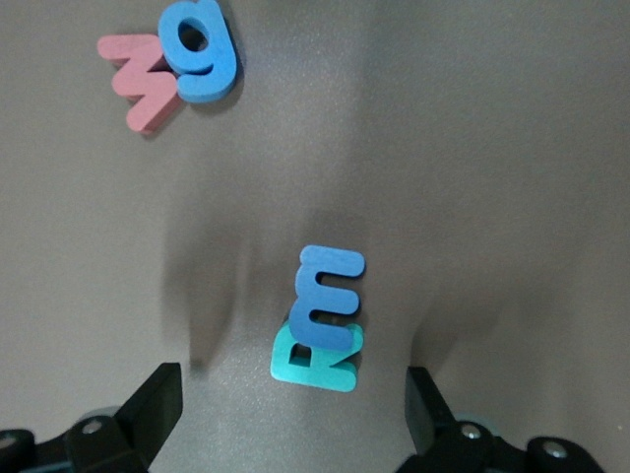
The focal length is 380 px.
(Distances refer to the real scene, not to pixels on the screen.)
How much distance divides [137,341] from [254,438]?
0.207ft

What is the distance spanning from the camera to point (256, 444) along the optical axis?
0.520 feet

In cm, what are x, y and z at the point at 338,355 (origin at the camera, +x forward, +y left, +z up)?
(14.4, -0.8, -4.3)

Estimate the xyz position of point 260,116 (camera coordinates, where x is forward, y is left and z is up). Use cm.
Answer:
(14.1, 2.1, 4.6)

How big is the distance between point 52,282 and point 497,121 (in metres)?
0.185

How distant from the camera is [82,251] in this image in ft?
0.506

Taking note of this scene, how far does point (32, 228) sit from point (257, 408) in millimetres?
118

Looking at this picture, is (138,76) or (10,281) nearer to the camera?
(138,76)

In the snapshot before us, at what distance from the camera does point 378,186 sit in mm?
140

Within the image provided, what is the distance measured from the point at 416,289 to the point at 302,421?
7.1cm

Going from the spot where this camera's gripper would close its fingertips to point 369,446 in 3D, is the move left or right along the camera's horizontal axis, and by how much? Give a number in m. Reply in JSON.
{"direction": "right", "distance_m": 0.031}

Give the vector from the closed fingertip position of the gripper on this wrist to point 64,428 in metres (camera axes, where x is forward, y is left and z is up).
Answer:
(0.001, 0.101, -0.020)

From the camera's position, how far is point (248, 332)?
15.2 centimetres

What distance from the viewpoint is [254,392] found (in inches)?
6.12

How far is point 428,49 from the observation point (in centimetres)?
13.3

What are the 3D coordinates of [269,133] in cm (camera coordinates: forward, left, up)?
(14.1, 1.8, 4.0)

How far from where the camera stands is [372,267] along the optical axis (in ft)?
0.474

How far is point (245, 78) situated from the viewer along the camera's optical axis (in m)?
0.139

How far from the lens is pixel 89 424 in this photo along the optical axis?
0.104 meters

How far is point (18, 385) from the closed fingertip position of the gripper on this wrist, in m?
0.121

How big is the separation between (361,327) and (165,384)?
7.4cm

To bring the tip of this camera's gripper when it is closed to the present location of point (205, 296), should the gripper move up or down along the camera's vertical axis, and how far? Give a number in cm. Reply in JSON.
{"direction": "up", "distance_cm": 4.0}

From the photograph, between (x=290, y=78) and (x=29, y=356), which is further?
(x=29, y=356)

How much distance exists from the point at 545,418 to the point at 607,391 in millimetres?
24
